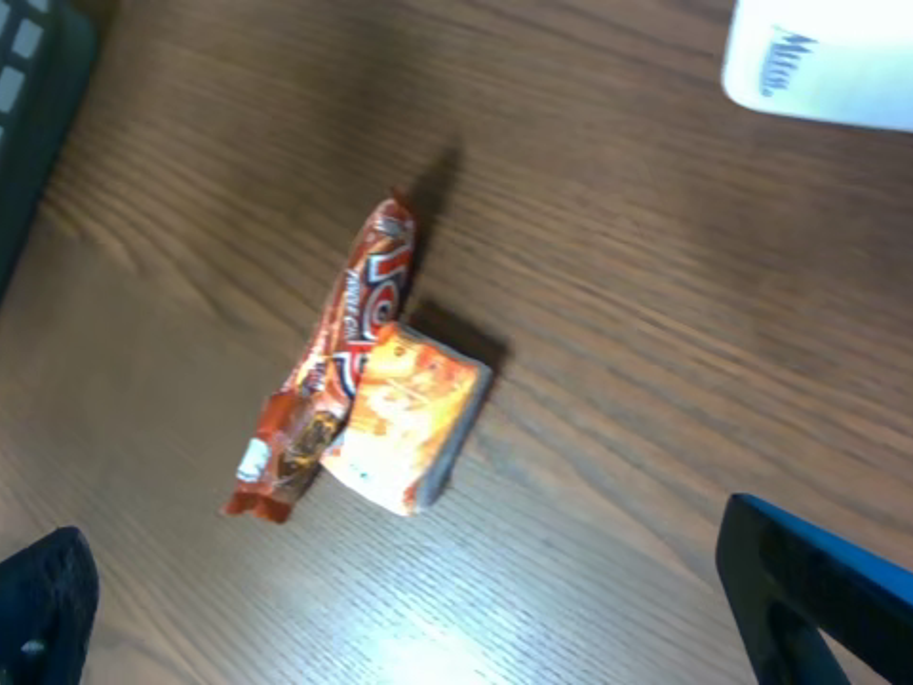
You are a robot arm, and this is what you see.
To be in line with the packet at (303, 415), the fingertips should slide 1.6 in left.
Only counting the approach direction, the packet at (303, 415) is forward of the fingertip plane by 7.1 in.
